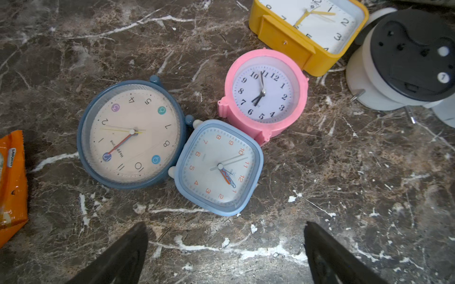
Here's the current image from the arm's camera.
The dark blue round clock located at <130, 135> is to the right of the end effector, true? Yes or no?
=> no
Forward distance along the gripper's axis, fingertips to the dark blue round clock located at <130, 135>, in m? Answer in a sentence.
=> Along the gripper's pointing direction, the dark blue round clock located at <130, 135> lies ahead of the fingertips by 0.112m.
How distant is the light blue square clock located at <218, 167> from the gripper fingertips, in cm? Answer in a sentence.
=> The Euclidean distance from the gripper fingertips to the light blue square clock located at <218, 167> is 9.0cm.
